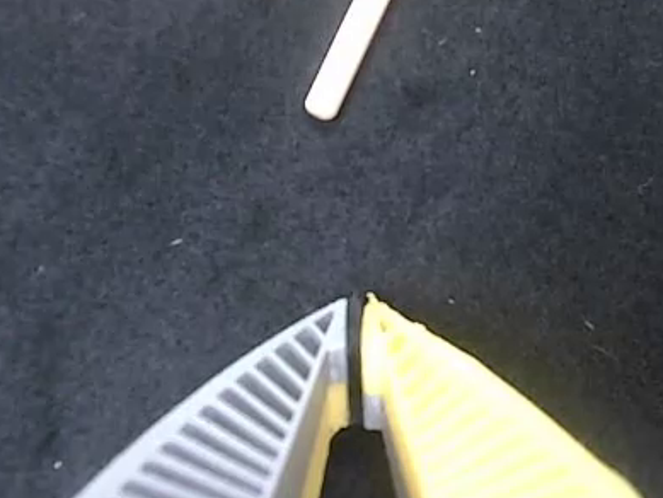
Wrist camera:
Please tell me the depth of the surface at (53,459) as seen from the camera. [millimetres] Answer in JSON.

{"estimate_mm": 152}

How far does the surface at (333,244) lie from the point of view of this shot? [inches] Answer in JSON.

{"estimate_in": 6.0}

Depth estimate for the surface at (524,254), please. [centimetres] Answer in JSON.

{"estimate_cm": 15.4}

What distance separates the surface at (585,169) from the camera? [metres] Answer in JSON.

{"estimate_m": 0.155}

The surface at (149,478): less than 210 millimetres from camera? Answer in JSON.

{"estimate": true}

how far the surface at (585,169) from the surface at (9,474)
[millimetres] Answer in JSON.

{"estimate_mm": 125}

